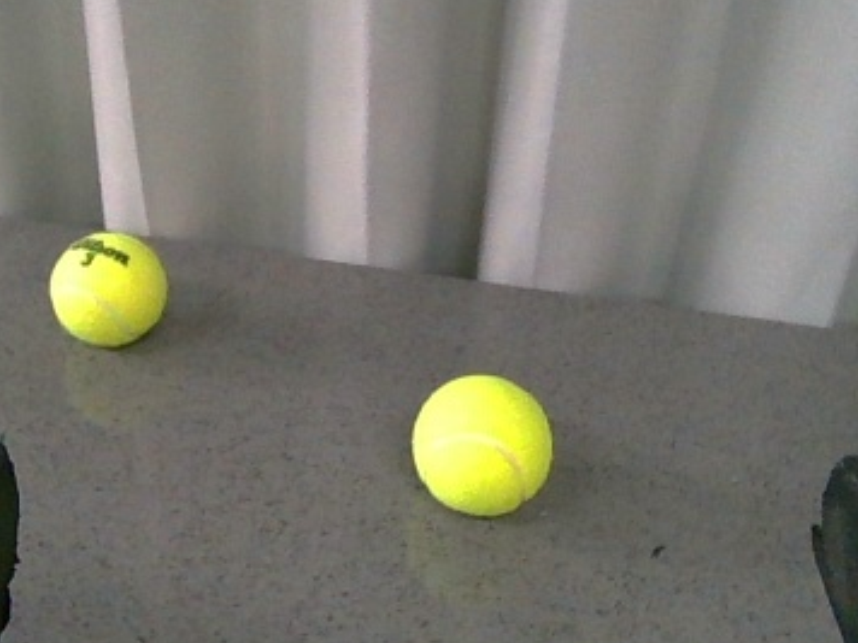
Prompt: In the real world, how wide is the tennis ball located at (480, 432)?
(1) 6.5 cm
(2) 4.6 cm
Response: (1)

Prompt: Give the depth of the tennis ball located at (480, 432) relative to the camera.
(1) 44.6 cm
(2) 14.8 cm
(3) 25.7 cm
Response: (1)

